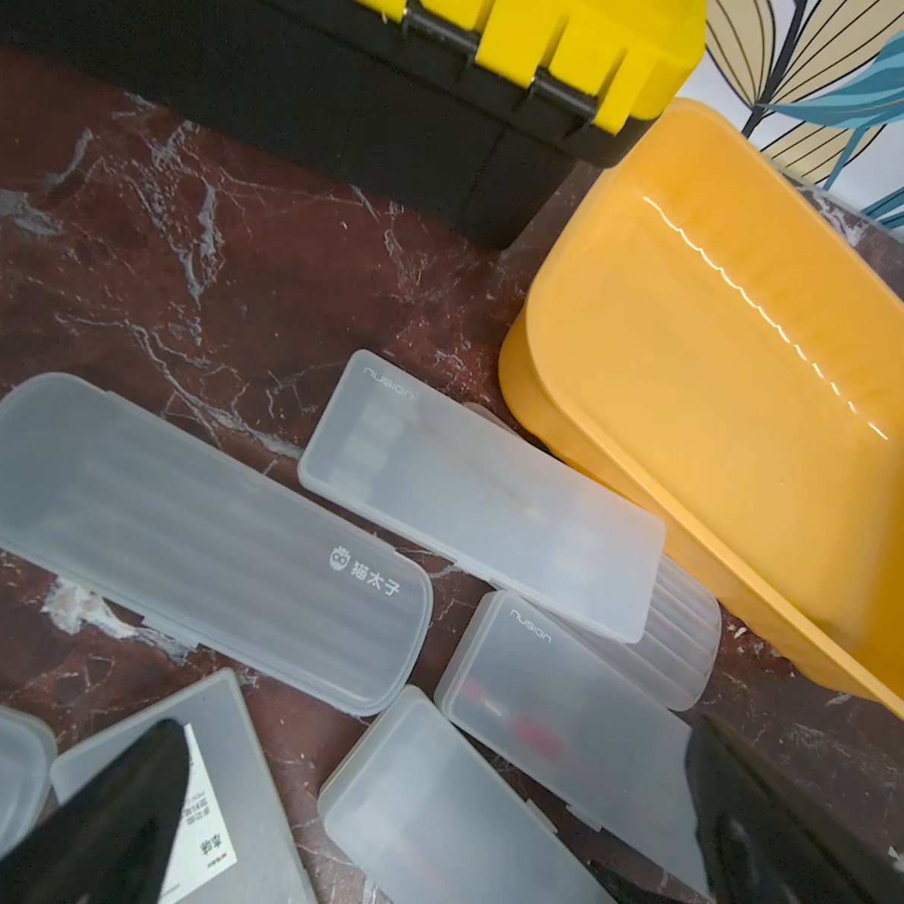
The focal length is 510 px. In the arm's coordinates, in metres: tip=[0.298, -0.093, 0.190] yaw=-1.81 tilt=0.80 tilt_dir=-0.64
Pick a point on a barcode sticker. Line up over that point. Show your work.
Barcode sticker: pixel (203, 855)
Spot straight below the gripper: (310, 648)
Gap right in the picture ≈ -0.039 m
Gap up in the picture ≈ -0.071 m
Picture right, in the arm's axes = (cos(yaw), sin(yaw)) = (cos(-1.81), sin(-1.81)) = (-0.237, -0.972)
Picture up, in the arm's axes = (-sin(yaw), cos(yaw)) = (0.972, -0.237)
Move = gap right × picture right + gap up × picture up = -0.039 × (-0.237, -0.972) + (-0.071) × (0.972, -0.237) = (-0.060, 0.055) m
Target = tip + move = (0.298, -0.093) + (-0.060, 0.055) = (0.238, -0.038) m
Distance to move = √((-0.060)² + 0.055²) = 0.081 m
Lined up to begin with (within 0.02 m)? 0.081 ≥ 0.02, so no
